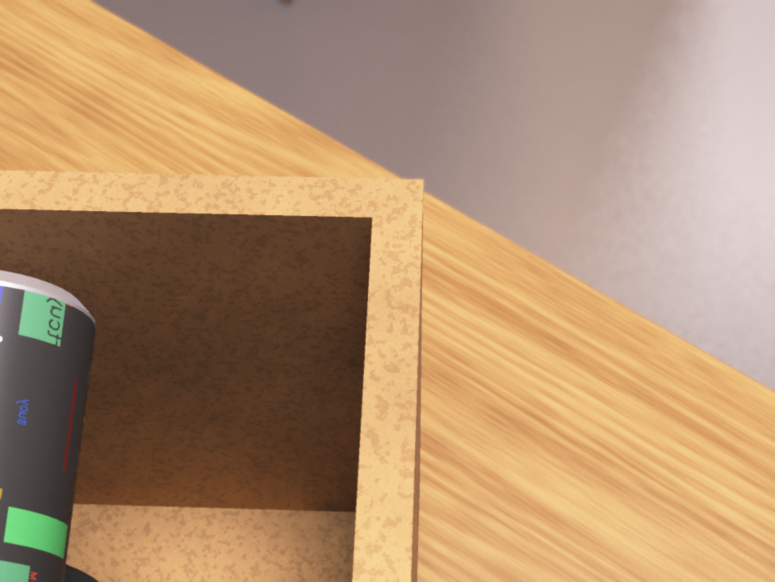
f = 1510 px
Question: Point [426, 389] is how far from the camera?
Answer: 55.3 cm

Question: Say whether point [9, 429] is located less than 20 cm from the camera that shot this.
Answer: no

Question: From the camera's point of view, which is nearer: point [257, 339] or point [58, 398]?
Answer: point [58, 398]

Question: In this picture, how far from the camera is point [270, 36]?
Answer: 154.6 cm

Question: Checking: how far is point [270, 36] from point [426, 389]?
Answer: 104.5 cm

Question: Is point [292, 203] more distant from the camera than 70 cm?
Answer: no

